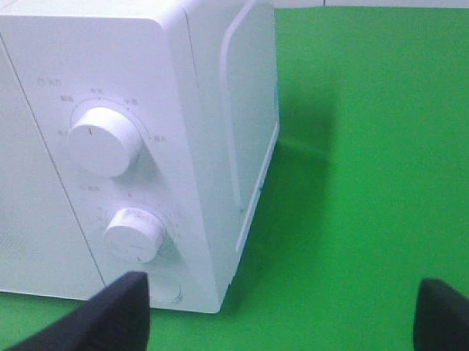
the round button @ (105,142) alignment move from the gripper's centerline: 9.8cm to the left, 0.7cm up
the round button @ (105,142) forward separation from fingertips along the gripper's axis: 14.4cm
